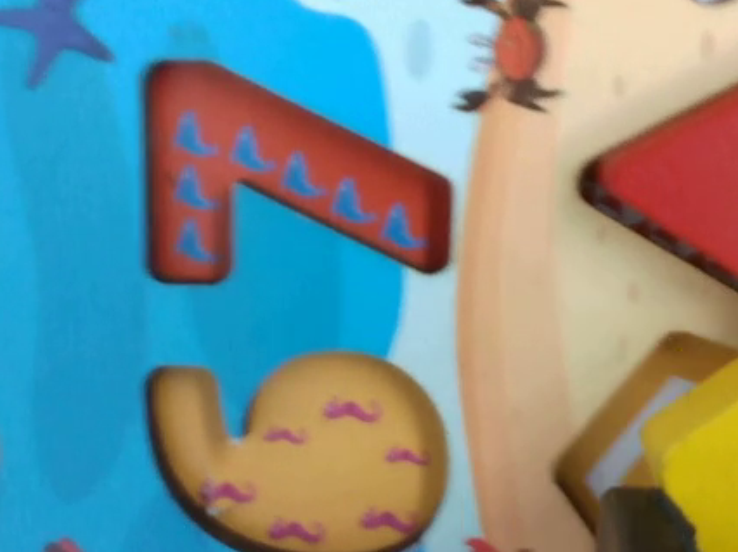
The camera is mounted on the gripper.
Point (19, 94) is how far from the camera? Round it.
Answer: roughly 13 cm
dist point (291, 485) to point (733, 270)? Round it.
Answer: roughly 6 cm
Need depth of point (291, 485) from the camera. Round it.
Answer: roughly 14 cm
